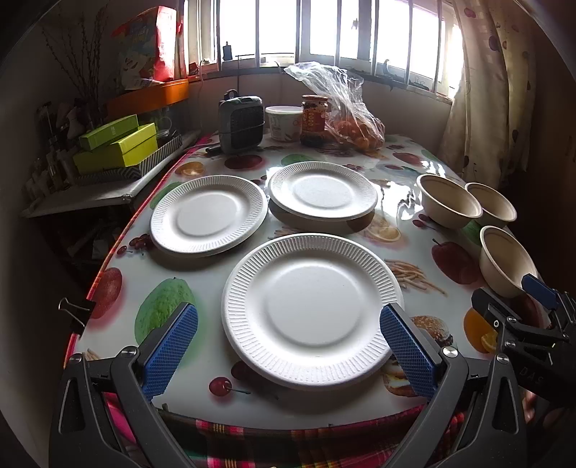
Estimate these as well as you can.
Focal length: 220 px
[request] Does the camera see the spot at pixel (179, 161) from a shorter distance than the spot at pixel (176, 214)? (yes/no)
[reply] no
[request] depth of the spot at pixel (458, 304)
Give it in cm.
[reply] 19.6
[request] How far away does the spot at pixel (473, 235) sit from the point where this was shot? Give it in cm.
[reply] 28.7
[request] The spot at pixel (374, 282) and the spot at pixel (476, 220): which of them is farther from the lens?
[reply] spot at pixel (476, 220)
